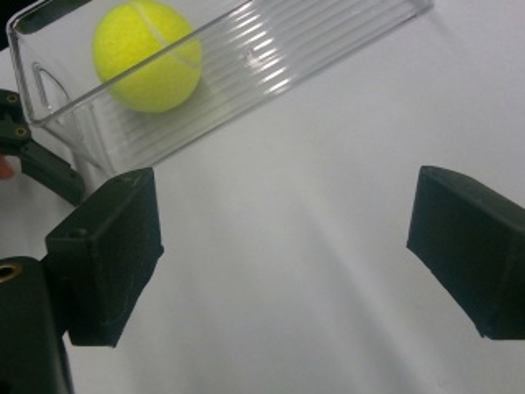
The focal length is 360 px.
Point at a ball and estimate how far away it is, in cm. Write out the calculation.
Position in the image: (141, 27)
Edge pixels: (94, 56), (200, 56)
Apparent span = 200 - 94 = 106 px
Real span ≈ 6.4 cm
Distance from the camera = focal length × real span / apparent span = 360 × 6.4 / 106 = 21.7 cm
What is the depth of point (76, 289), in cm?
7.2
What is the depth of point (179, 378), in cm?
18.2
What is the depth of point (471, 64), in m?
0.22
